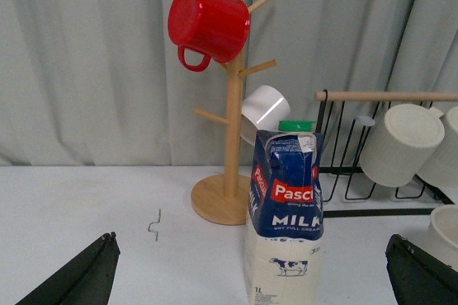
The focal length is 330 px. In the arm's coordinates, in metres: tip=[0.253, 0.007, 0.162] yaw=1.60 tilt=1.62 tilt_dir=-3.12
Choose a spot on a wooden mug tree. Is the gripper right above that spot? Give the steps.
Wooden mug tree: at (220, 195)
Going straight down, the gripper lands: below the image
Offset right in the image: about 0.009 m
Offset up in the image: about 0.364 m
Image right, in the arm's axes = (cos(yaw), sin(yaw)) = (cos(1.60), sin(1.60)) = (-0.029, 1.000)
Image up, in the arm's axes = (-sin(yaw), cos(yaw)) = (-1.000, -0.029)
Move = offset right * image right + offset up * image up = 0.009 * (-0.029, 1.000) + 0.364 * (-1.000, -0.029) = (-0.364, -0.002) m
New position = tip + move = (0.253, 0.007) + (-0.364, -0.002) = (-0.111, 0.005) m
Distance to move = sqrt((-0.364)^2 + (-0.002)^2) = 0.364 m
Lined up (within 0.02 m)? 0.364 >= 0.02, so no
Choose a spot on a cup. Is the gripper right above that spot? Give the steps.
Cup: at (210, 22)
Going straight down, the gripper lands: below the image
Offset right in the image: about -0.015 m
Offset up in the image: about 0.287 m
Image right, in the arm's axes = (cos(yaw), sin(yaw)) = (cos(1.60), sin(1.60)) = (-0.029, 1.000)
Image up, in the arm's axes = (-sin(yaw), cos(yaw)) = (-1.000, -0.029)
Move = offset right * image right + offset up * image up = -0.015 * (-0.029, 1.000) + 0.287 * (-1.000, -0.029) = (-0.287, -0.023) m
New position = tip + move = (0.253, 0.007) + (-0.287, -0.023) = (-0.034, -0.016) m
Distance to move = sqrt((-0.287)^2 + (-0.023)^2) = 0.288 m
Lined up (within 0.02 m)? 0.288 >= 0.02, so no
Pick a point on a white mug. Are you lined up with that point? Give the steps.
White mug: at (266, 106)
Going straight down, the gripper lands: below the image
Offset right in the image: about 0.067 m
Offset up in the image: about 0.367 m
Image right, in the arm's axes = (cos(yaw), sin(yaw)) = (cos(1.60), sin(1.60)) = (-0.029, 1.000)
Image up, in the arm's axes = (-sin(yaw), cos(yaw)) = (-1.000, -0.029)
Move = offset right * image right + offset up * image up = 0.067 * (-0.029, 1.000) + 0.367 * (-1.000, -0.029) = (-0.369, 0.056) m
New position = tip + move = (0.253, 0.007) + (-0.369, 0.056) = (-0.116, 0.063) m
Distance to move = sqrt((-0.369)^2 + 0.056^2) = 0.373 m
Lined up (within 0.02 m)? 0.373 >= 0.02, so no
